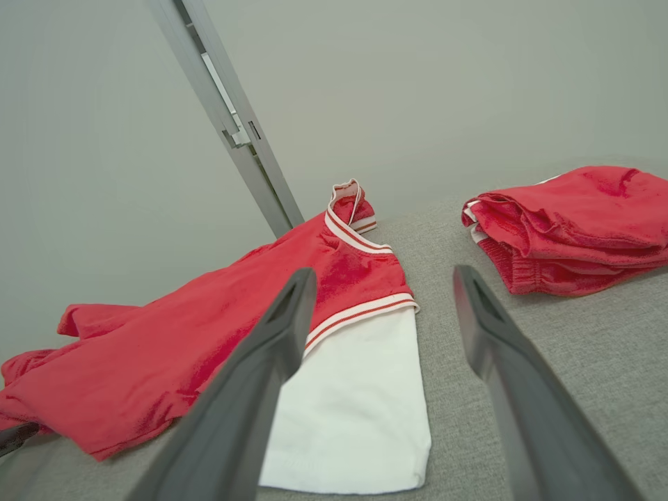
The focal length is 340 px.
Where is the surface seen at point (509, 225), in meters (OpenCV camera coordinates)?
(0.130, -0.019, 0.240)

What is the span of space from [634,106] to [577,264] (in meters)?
0.65

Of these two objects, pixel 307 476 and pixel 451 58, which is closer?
pixel 307 476

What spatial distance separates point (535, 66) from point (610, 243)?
1.756 feet

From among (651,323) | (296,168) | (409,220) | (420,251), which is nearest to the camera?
(651,323)

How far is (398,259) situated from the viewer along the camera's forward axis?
13.13 inches

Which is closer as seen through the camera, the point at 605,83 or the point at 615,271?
the point at 615,271

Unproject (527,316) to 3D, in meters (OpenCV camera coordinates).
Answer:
(0.133, 0.045, 0.221)

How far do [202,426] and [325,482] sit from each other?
15.1cm

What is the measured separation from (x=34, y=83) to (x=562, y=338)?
2.892 ft

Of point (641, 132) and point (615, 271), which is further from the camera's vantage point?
point (641, 132)

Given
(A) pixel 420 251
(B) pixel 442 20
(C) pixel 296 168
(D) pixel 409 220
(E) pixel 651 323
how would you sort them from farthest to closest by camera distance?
(C) pixel 296 168, (B) pixel 442 20, (D) pixel 409 220, (A) pixel 420 251, (E) pixel 651 323

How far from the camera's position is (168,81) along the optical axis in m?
0.63

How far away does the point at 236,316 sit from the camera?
31.6 centimetres

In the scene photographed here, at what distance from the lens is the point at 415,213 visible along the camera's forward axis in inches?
16.84

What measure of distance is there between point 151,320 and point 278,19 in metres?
0.51

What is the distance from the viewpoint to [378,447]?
0.19m

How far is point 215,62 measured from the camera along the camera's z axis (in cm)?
61.3

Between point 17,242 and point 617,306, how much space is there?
1074 millimetres

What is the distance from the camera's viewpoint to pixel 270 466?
199 millimetres

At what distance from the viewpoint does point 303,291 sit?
9.7 centimetres

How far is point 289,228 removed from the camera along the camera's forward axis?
2.523ft

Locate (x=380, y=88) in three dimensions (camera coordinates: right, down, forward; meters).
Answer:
(0.087, -0.296, 0.614)
